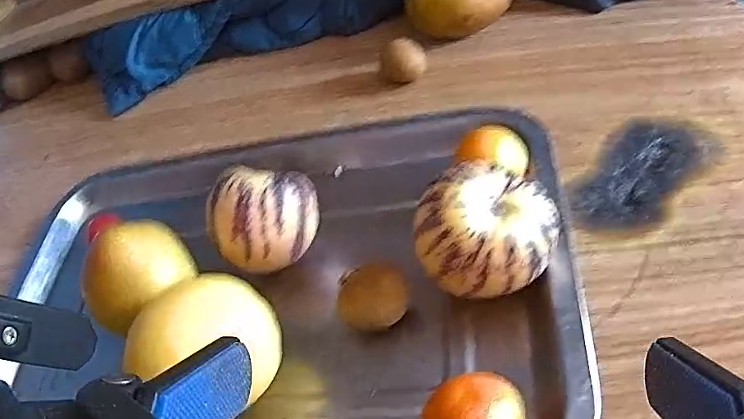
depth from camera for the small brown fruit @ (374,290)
approx. 23.8 centimetres
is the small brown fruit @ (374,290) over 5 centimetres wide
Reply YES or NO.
NO
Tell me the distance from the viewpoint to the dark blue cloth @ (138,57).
approx. 42.5 centimetres
